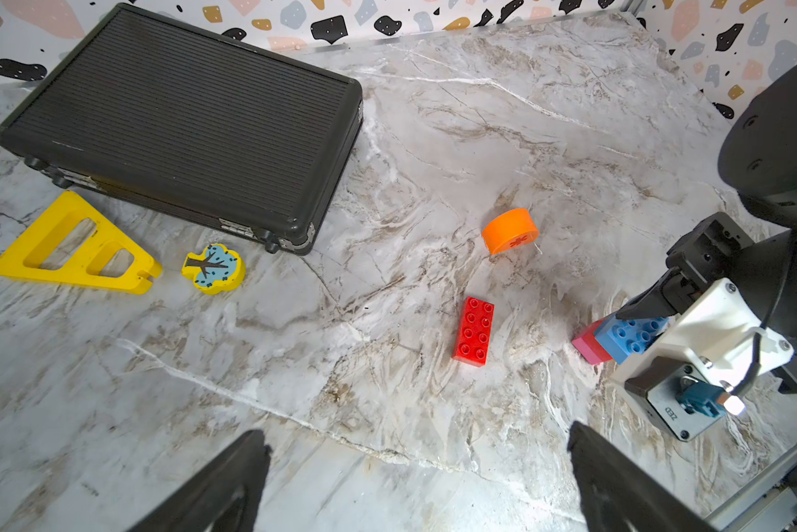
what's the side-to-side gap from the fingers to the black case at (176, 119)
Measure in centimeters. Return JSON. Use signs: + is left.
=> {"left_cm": 25.2}
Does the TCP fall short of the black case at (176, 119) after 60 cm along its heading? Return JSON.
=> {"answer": false}
